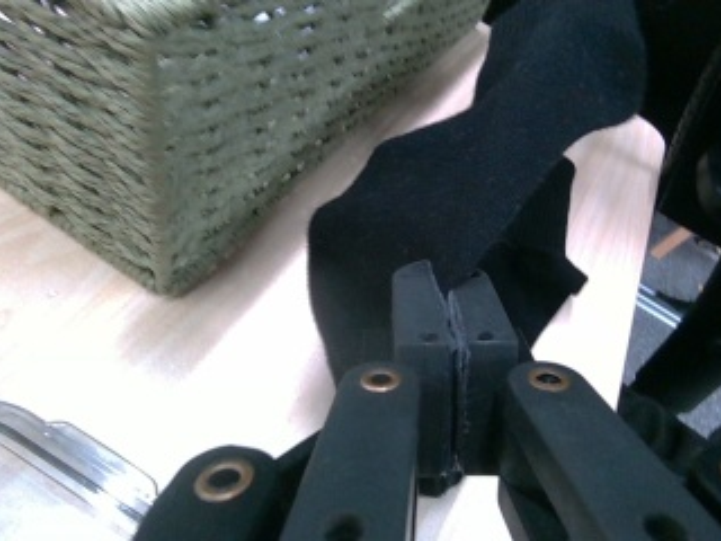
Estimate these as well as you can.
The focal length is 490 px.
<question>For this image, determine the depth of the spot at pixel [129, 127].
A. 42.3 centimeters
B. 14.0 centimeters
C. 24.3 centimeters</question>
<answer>B.</answer>
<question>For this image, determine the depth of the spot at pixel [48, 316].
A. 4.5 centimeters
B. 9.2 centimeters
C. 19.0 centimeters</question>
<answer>C.</answer>
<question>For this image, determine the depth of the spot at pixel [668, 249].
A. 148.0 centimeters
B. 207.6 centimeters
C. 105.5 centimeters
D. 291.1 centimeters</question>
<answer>A.</answer>
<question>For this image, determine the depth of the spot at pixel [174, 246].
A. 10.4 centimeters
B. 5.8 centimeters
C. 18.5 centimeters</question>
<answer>C.</answer>
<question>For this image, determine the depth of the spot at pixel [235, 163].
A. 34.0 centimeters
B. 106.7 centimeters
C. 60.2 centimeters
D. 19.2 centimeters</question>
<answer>D.</answer>
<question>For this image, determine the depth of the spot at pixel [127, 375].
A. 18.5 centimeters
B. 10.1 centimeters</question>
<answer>A.</answer>
